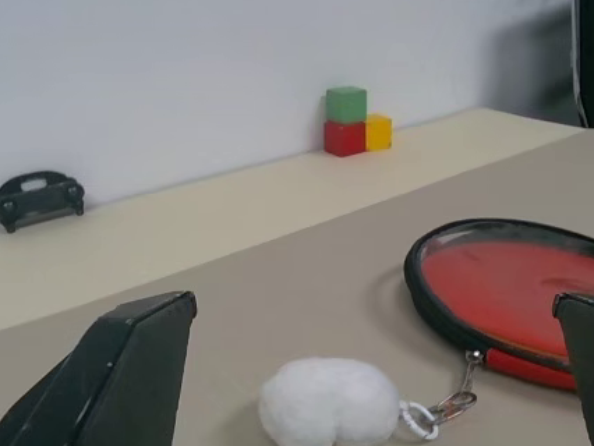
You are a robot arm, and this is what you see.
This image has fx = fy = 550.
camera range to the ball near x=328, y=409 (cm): 24.1
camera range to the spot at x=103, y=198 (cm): 61.1
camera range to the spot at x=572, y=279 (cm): 36.7
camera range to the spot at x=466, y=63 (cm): 87.6
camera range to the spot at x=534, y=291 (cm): 35.5
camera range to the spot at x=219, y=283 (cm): 42.3
